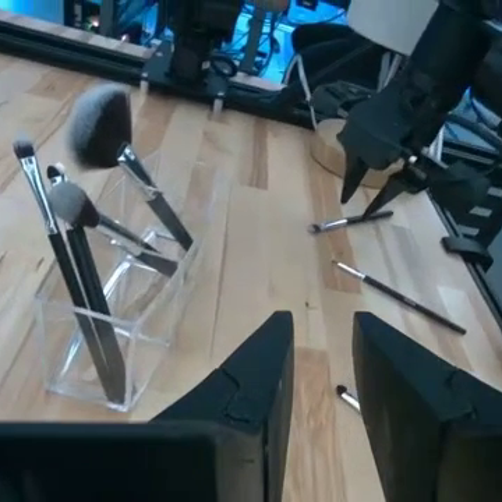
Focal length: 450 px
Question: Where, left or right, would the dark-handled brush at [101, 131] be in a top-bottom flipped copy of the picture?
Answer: left

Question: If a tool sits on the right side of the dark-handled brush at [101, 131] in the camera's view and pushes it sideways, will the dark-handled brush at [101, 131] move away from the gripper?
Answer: yes

